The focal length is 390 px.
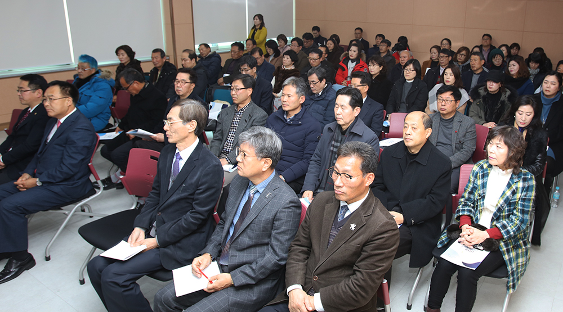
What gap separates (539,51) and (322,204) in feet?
25.7

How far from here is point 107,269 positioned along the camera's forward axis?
2.35 m

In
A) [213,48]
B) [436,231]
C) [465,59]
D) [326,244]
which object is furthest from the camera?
[213,48]

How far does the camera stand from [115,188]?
185 inches

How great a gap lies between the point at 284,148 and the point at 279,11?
950 centimetres

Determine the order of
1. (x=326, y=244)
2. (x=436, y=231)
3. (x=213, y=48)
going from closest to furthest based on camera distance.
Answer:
(x=326, y=244), (x=436, y=231), (x=213, y=48)

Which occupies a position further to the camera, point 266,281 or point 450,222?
point 450,222

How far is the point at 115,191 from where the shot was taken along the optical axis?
4.62m

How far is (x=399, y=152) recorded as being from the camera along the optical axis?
2.82 m

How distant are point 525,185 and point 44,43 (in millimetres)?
7995

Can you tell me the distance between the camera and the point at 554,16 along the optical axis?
823 cm

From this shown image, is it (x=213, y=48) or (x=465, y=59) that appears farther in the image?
(x=213, y=48)

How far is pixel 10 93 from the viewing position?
22.8 ft

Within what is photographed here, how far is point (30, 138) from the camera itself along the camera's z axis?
3.78 meters

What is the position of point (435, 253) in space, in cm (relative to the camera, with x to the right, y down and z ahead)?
(104, 66, 265)

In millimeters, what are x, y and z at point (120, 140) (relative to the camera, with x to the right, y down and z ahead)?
(-1886, -184, 4559)

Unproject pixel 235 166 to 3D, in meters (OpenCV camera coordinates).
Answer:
(-0.43, 0.09, 3.64)

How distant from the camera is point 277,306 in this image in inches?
81.1

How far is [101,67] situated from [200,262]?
23.5 ft

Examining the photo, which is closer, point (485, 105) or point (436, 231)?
point (436, 231)

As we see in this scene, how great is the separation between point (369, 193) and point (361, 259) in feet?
1.17

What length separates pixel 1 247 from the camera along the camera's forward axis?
10.1 feet

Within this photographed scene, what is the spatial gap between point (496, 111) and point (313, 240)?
3.37 m
